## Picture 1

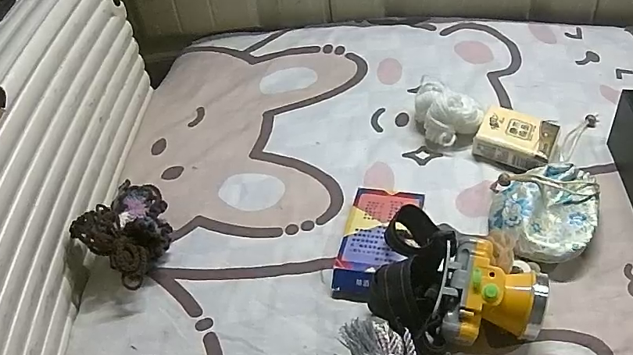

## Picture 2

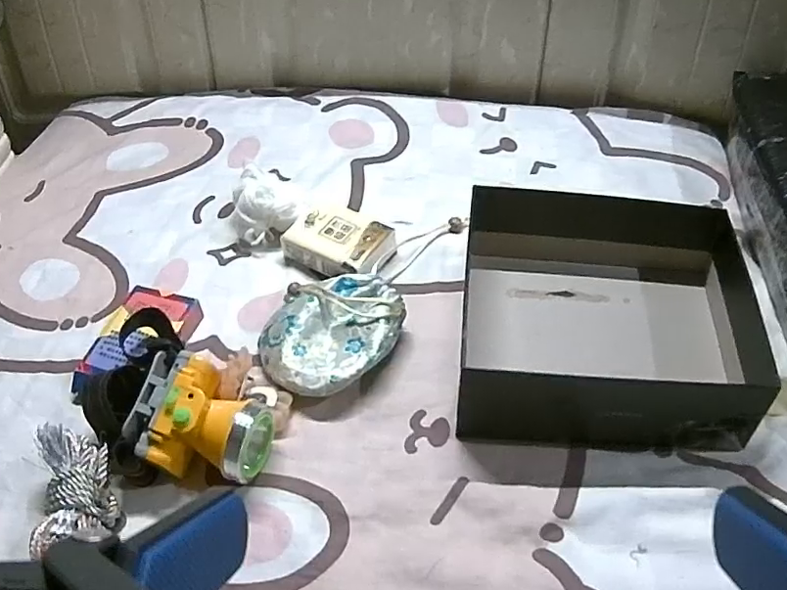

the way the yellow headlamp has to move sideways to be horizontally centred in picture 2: right.
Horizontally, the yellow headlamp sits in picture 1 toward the right.
